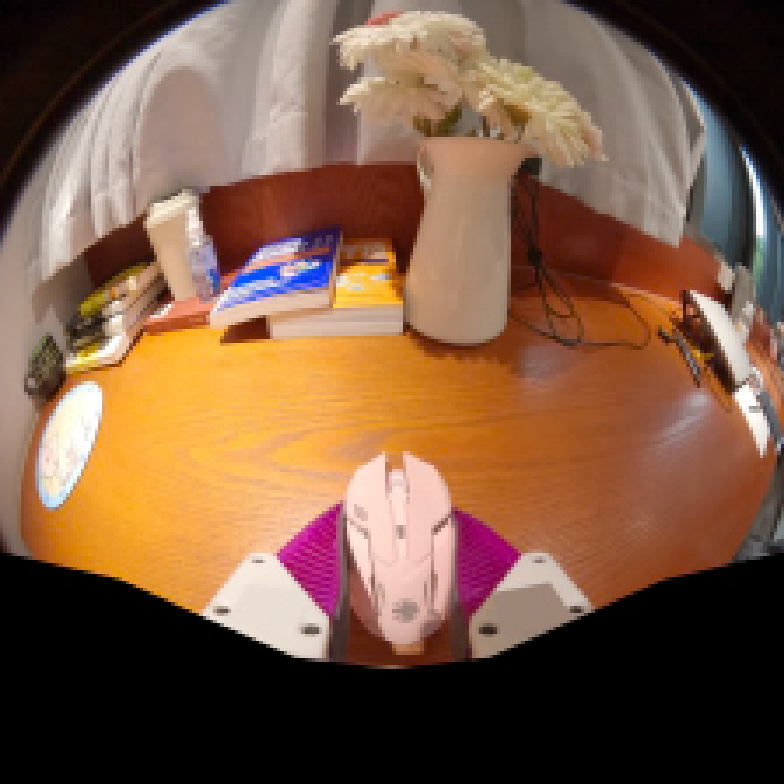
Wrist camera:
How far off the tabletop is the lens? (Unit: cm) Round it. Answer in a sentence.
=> The lens's height over the tabletop is 20cm.
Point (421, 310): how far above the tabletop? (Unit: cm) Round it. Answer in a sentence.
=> Relative to the tabletop, the height of point (421, 310) is 3cm.
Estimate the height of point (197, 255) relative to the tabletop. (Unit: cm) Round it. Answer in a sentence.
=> Measured up from the tabletop, point (197, 255) is at 10cm.
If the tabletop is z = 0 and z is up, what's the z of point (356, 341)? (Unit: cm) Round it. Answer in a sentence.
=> Measured up from the tabletop, point (356, 341) is at 0cm.
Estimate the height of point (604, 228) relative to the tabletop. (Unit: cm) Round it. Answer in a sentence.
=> Point (604, 228) is 12cm above the tabletop.
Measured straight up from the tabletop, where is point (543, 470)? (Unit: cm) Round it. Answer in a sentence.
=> Measured up from the tabletop, point (543, 470) is at 0cm.
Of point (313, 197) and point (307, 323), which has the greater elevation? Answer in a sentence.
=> Of point (313, 197) and point (307, 323), point (313, 197) is higher.
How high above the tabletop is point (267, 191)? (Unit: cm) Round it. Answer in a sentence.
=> Measured up from the tabletop, point (267, 191) is at 14cm.
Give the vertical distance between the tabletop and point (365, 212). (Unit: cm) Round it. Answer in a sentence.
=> Relative to the tabletop, the height of point (365, 212) is 9cm.
